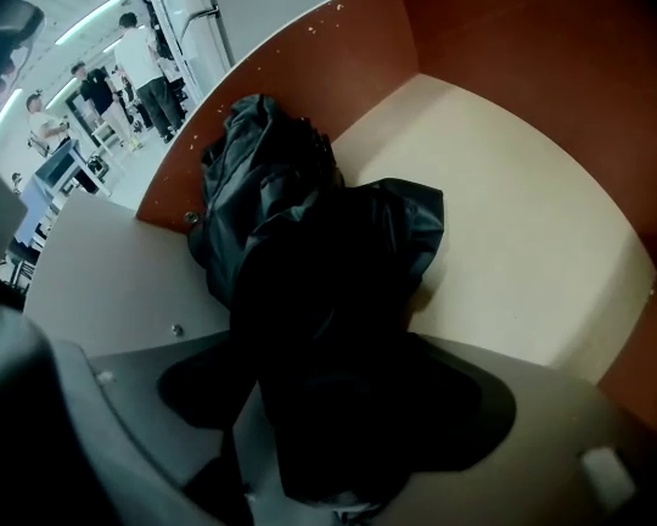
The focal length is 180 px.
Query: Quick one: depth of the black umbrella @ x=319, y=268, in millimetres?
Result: 98 mm
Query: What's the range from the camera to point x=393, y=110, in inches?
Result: 5.0 in
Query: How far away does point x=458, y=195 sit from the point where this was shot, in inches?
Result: 3.9 in
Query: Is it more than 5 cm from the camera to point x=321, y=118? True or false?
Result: True
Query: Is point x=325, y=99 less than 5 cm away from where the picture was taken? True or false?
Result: False
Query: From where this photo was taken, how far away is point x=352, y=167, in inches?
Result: 5.5 in
